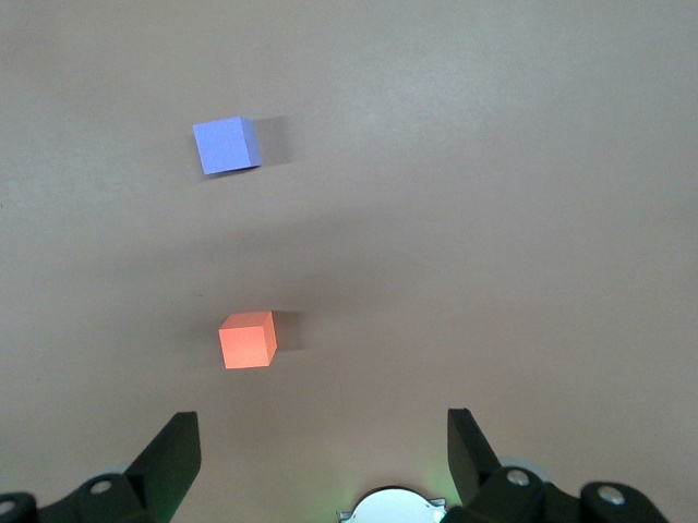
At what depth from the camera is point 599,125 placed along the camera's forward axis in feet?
1.810

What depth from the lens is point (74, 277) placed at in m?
0.621

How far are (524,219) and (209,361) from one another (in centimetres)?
51.1

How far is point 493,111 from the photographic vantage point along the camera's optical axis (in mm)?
550

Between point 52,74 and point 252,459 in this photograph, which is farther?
point 252,459

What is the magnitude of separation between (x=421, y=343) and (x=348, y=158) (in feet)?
0.962

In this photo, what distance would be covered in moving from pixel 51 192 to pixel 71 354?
252mm

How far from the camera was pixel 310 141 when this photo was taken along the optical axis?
56.4 centimetres

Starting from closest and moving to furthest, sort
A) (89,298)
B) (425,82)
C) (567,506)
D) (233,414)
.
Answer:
1. (567,506)
2. (425,82)
3. (89,298)
4. (233,414)

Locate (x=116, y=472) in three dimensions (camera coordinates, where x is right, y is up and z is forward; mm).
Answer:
(-400, -355, 709)

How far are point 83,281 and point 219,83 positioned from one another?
355mm

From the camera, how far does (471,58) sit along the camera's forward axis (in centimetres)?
53.4

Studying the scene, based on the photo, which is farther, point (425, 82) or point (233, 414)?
point (233, 414)

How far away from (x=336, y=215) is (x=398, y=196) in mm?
90

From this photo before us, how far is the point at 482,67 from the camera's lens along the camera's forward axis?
1.758ft

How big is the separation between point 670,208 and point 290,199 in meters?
0.525

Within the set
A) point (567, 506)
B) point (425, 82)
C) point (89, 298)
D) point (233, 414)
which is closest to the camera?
point (567, 506)

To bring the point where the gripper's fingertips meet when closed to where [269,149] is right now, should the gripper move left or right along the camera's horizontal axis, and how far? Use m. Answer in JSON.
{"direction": "left", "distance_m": 0.099}

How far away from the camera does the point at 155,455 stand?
11.8 cm

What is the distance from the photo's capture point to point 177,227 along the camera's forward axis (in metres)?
0.598

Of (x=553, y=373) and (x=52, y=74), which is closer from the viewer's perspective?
(x=52, y=74)

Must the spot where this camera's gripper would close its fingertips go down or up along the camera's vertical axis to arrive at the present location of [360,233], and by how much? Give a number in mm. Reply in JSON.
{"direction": "up", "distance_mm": 101}

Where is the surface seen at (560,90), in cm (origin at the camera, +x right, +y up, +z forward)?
(27.0, 22.3, 54.1)

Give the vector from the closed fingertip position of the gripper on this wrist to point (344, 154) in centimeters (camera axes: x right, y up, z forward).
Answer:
(0.1, 20.7, 40.4)

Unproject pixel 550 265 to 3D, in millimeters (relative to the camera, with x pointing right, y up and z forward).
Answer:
(284, -3, 602)

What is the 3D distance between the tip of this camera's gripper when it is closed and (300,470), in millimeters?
615

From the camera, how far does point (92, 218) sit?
597 mm
